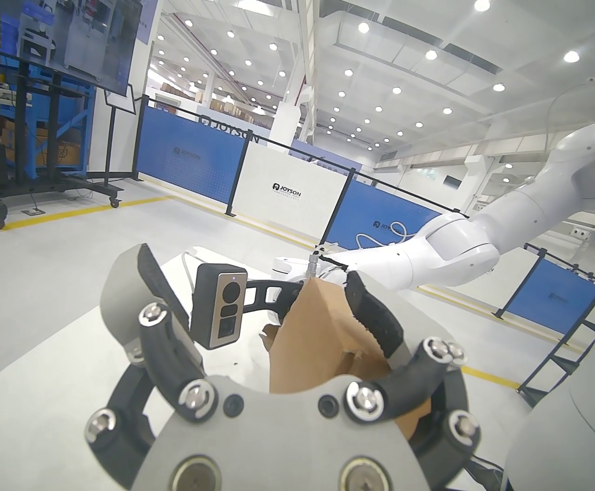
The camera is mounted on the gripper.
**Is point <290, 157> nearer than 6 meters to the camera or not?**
Yes

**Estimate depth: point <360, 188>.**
2.81 meters

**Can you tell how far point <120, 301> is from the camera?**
0.08 meters

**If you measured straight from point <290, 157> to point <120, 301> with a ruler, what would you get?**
2.99 meters

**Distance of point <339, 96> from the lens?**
5.53 meters

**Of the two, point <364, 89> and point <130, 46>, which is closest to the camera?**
Point <130, 46>

